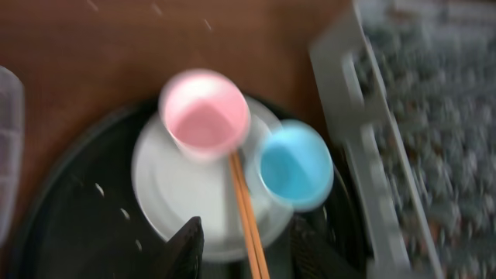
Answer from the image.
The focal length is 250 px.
Report the vector from the camera to the cup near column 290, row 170 as three numbers in cm, with axes x right, y forward, z up.

[4.6, 27.5, -3.4]

